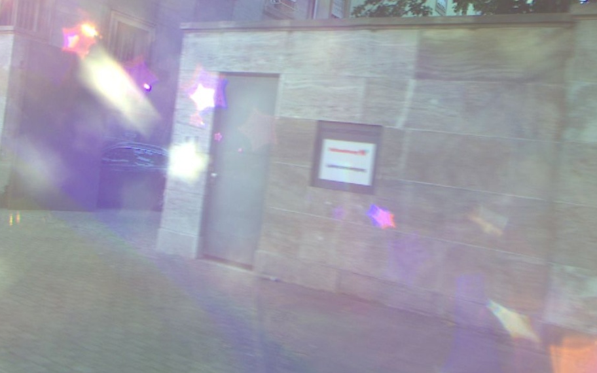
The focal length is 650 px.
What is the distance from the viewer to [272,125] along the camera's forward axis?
8284mm

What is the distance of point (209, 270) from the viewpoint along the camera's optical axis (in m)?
8.17

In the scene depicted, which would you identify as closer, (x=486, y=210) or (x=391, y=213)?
(x=486, y=210)

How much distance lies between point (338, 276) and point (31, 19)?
1325cm

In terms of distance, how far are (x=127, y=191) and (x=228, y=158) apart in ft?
20.7

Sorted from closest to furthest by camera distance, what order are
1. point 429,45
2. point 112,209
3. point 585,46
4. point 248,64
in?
point 585,46 < point 429,45 < point 248,64 < point 112,209

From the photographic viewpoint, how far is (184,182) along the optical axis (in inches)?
351

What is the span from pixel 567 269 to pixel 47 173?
9335 millimetres

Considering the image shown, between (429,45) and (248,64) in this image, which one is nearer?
(429,45)

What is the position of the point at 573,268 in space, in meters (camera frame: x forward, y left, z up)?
(6.06, -2.50, -0.72)

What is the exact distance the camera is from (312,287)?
7.71 meters

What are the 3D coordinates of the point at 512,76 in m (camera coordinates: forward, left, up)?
(6.68, -2.16, 1.08)

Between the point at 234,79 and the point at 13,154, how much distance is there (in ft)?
17.0

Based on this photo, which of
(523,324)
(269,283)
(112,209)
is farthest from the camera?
(112,209)

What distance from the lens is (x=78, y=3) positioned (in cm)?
1518

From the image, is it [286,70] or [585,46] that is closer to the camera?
[585,46]

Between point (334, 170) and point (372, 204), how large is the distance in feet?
2.13

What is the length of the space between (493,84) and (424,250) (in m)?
1.82

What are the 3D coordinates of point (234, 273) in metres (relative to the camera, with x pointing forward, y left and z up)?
(8.14, 0.82, -1.05)

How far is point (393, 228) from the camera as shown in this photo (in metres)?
7.26

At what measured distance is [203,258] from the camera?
880 cm

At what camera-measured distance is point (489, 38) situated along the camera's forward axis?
22.4ft

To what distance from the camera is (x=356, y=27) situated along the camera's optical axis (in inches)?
299
